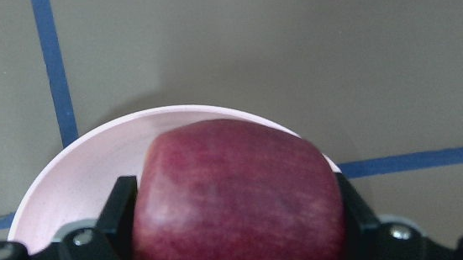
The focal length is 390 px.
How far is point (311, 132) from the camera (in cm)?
22.1
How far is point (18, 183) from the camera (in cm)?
22.7
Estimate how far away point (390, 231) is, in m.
0.105
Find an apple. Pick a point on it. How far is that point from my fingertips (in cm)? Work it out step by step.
Where the fingertips would meet: pixel (229, 193), depth ~ 15.9 cm
Apple: pixel (239, 208), depth ~ 10.9 cm
Forward = object depth - fingertip depth = 10.9 - 15.9 = -5.0 cm
Right of the fingertips ~ -0.1 cm
Down from the fingertips ~ -0.8 cm
Distance = sqrt(forward**2 + right**2 + down**2) = sqrt((-5.0)**2 + (-0.1)**2 + (-0.8)**2) = 5.1 cm
